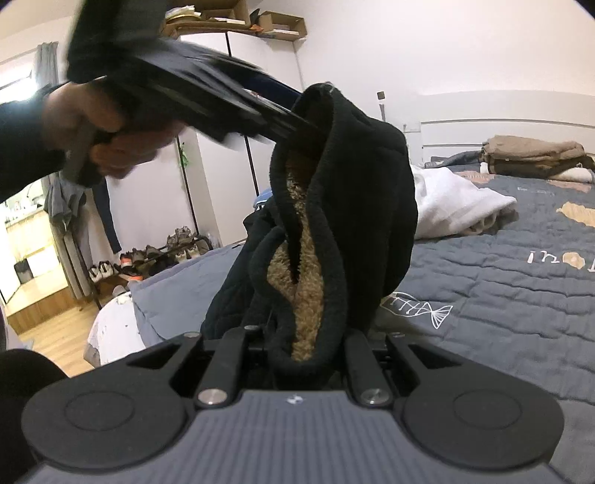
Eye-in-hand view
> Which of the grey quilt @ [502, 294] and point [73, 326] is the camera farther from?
point [73, 326]
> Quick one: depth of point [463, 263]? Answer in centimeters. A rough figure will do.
about 41 centimeters
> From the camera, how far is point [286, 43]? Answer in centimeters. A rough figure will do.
about 201 centimeters
